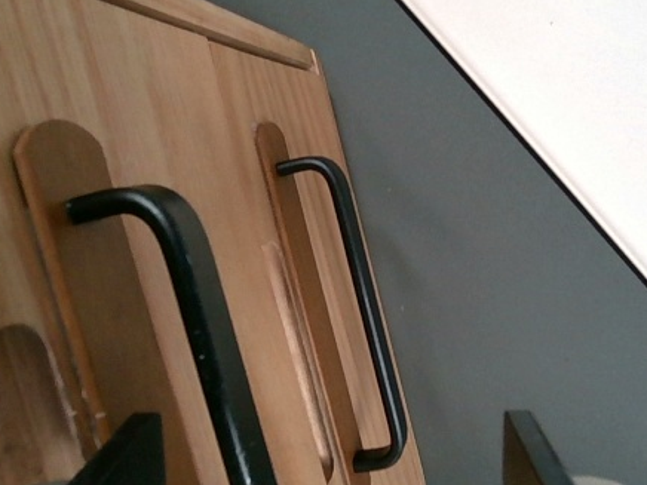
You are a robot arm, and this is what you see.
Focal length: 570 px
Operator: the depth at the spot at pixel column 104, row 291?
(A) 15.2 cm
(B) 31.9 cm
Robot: (A)
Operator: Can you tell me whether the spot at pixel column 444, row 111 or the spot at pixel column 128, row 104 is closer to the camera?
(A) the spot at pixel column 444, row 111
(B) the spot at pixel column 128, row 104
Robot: (B)
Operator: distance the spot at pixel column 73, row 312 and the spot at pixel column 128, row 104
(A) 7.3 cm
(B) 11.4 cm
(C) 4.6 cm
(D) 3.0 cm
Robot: (A)
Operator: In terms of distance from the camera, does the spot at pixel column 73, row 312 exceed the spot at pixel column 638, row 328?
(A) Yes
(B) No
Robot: (B)
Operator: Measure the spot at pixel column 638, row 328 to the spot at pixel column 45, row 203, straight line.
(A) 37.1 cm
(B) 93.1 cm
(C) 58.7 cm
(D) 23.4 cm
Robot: (A)
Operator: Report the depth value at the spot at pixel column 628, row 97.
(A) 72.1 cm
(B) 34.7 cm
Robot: (B)
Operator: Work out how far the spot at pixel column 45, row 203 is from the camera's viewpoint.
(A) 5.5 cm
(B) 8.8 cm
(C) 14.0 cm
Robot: (C)
